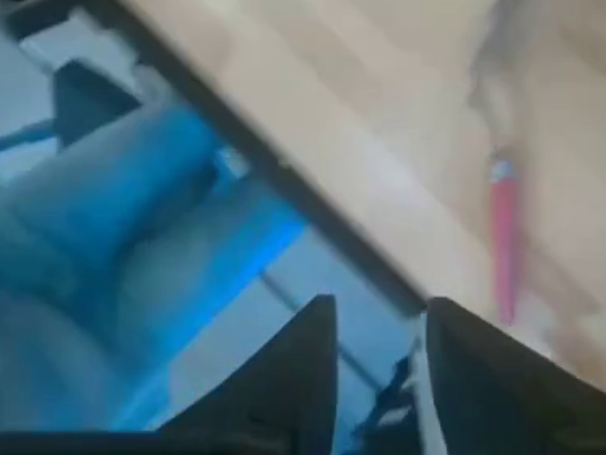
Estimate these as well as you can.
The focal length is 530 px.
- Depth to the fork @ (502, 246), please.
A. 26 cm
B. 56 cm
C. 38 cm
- A.
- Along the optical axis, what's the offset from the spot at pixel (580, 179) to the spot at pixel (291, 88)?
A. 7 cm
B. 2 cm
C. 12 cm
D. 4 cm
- A.
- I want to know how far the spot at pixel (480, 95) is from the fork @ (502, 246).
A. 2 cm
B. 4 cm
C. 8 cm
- C.
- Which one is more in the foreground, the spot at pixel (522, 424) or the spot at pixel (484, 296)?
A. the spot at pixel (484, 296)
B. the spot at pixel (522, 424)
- B.
